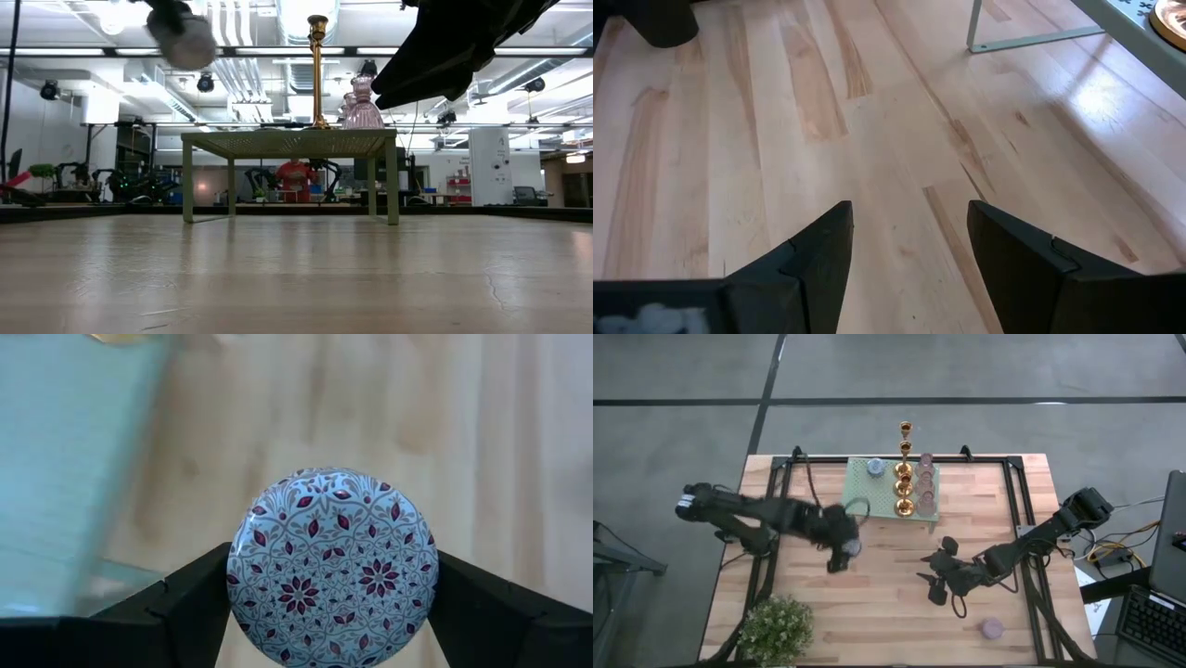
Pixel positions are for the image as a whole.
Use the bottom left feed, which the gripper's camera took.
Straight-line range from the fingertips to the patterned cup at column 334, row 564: 2.8 centimeters.
